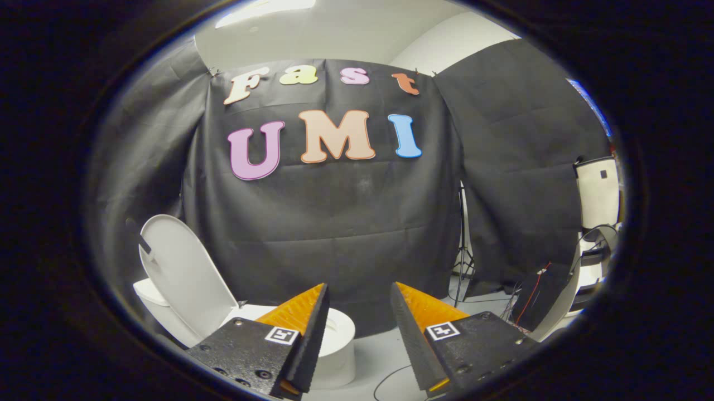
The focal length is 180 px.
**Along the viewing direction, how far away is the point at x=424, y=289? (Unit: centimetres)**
80.0

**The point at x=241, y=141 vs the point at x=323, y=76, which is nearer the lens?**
point at x=241, y=141

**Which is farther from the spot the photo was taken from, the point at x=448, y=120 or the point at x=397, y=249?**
point at x=448, y=120

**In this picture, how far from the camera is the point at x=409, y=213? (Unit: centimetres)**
76.0

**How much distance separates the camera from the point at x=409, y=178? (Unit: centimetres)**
78.4

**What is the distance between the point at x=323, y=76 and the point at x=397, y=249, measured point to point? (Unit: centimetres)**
107.8

